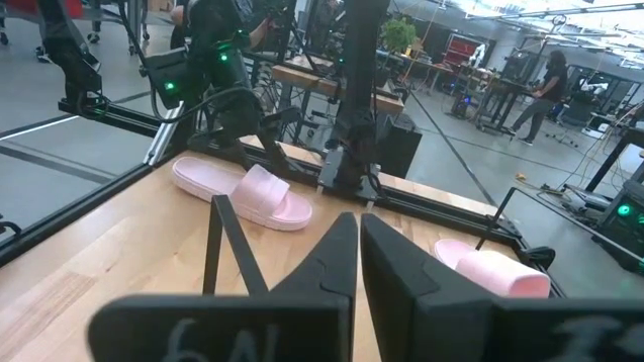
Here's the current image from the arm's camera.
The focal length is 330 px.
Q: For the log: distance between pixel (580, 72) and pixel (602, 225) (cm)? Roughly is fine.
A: approx 212 centimetres
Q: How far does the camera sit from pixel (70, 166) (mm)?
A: The depth is 1939 millimetres.
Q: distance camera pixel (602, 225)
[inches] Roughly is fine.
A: It's about 116 inches away.
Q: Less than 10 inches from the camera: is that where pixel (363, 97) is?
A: No.
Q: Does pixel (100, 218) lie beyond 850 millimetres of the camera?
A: No.
